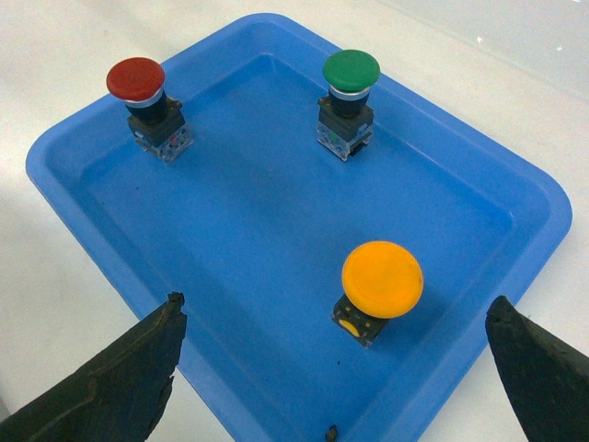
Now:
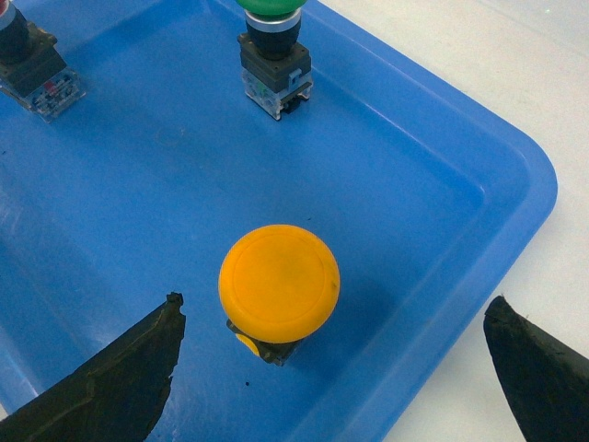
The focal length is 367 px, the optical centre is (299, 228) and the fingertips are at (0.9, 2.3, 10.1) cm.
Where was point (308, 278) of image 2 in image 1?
[403, 275]
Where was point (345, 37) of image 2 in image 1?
[397, 97]
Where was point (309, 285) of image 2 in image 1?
[404, 280]
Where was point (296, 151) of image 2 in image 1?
[362, 186]
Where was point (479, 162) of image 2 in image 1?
[508, 194]
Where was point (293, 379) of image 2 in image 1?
[373, 360]
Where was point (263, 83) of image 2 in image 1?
[336, 134]
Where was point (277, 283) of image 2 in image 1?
[382, 279]
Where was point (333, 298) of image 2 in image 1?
[420, 289]
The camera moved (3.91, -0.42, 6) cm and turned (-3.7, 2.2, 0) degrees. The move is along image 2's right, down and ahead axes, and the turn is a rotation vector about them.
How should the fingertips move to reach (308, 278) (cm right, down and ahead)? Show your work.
In image 1: (403, 275)
Lens distortion: small
Corrected for the turn = (403, 275) rotated by (3.7, -2.2, 0) degrees = (387, 251)
Disparity in x = 387 - 308 = 79 px
Pixels from centre = 387 - 299 = 88 px
Depth = (focal length · move right - pixels from centre · move ahead) / disparity = (367 · 3.91 - 88 · 6) / 79 = (1434.97 - 528) / 79 = 906.97 / 79 = 11.5 cm
Right of the camera = (x - centre x) · depth / focal length = (308 - 299) · 11.5 / 367 = 0.3 cm
Down from the camera = (y - centre y) · depth / focal length = (278 - 228) · 11.5 / 367 = 1.6 cm
Offset = (right, down, depth) - fingertips = (0.3, 1.6, 11.5) - (0.9, 2.3, 10.1) = (-0.6, -0.7, 1.4) cm
Between the fingers? maybe
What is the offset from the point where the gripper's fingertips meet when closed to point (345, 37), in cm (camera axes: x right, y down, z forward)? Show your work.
In image 1: (397, 97)
Lens distortion: small
Corrected for the turn = (397, 97) rotated by (3.7, -2.2, 0) degrees = (384, 71)
Disparity in x = 384 - 345 = 39 px
Pixels from centre = 384 - 299 = 85 px
Depth = (focal length · move right - pixels from centre · move ahead) / disparity = (367 · 3.91 - 85 · 6) / 39 = (1434.97 - 510) / 39 = 924.97 / 39 = 23.7 cm
Right of the camera = (x - centre x) · depth / focal length = (345 - 299) · 23.7 / 367 = 3.0 cm
Down from the camera = (y - centre y) · depth / focal length = (37 - 228) · 23.7 / 367 = -12.3 cm
Offset = (right, down, depth) - fingertips = (3.0, -12.3, 23.7) - (0.9, 2.3, 10.1) = (2.1, -14.6, 13.6) cm
Between the fingers? no
